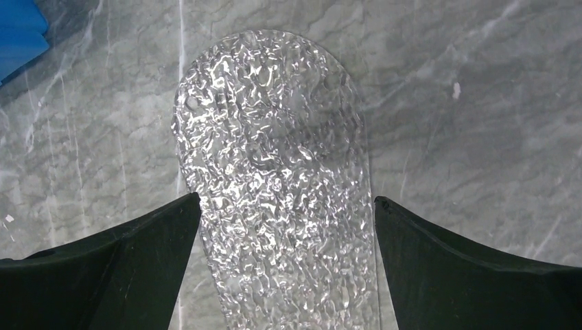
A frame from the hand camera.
The depth of pixel (294, 258) is twenty-one centimetres.
Pixel (28, 175) has a depth from the camera of twenty-two centimetres.
From the lens, pixel (110, 58) is about eighteen centimetres away.
Measured from the camera, pixel (432, 207) is eighteen centimetres away.
